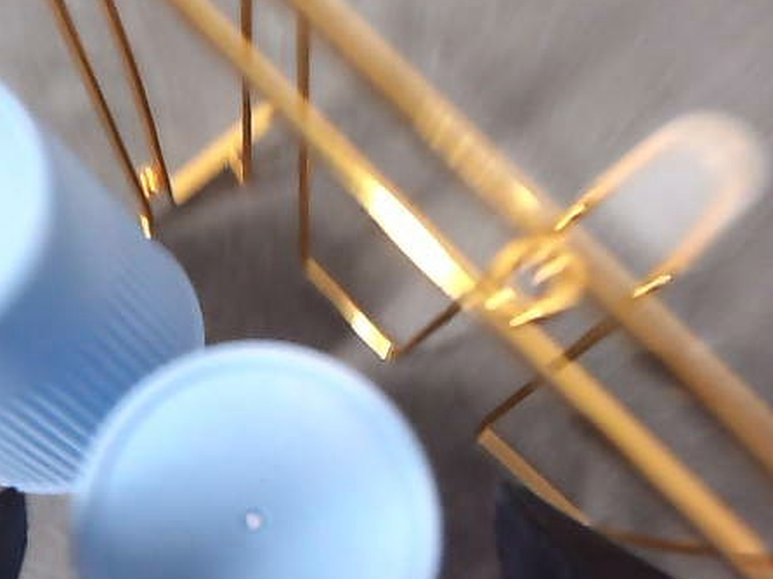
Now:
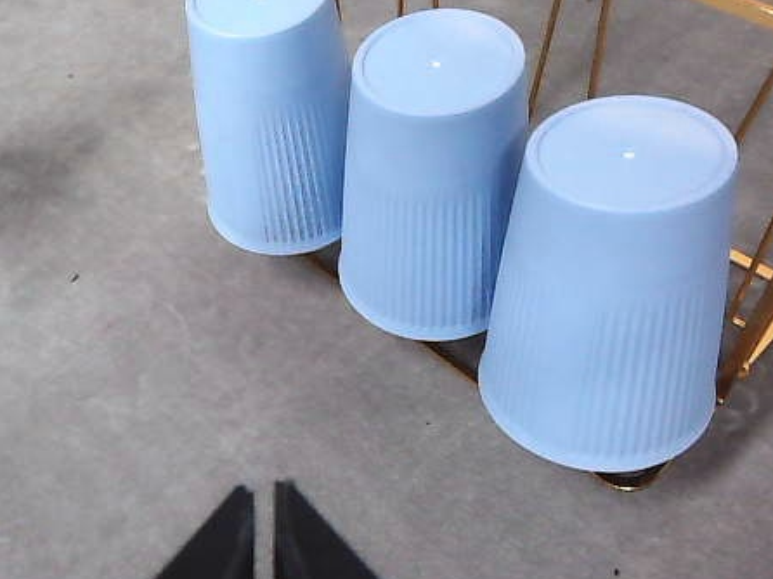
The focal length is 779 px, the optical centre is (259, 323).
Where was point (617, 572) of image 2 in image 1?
out of view
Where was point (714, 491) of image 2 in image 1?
out of view
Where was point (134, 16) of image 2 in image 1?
out of view
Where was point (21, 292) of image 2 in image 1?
out of view
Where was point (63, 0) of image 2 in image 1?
out of view
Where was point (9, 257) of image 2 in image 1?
out of view
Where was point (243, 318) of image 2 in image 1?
out of view
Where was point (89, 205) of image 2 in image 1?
out of view
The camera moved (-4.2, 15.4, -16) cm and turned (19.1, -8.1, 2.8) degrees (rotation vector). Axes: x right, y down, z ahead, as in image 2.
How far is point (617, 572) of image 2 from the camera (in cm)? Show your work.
In image 1: out of view, so can't triangulate
Depth by eye ≈ 29.7 cm
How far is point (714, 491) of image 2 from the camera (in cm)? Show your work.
In image 1: out of view, so can't triangulate
Depth by eye ≈ 30.5 cm
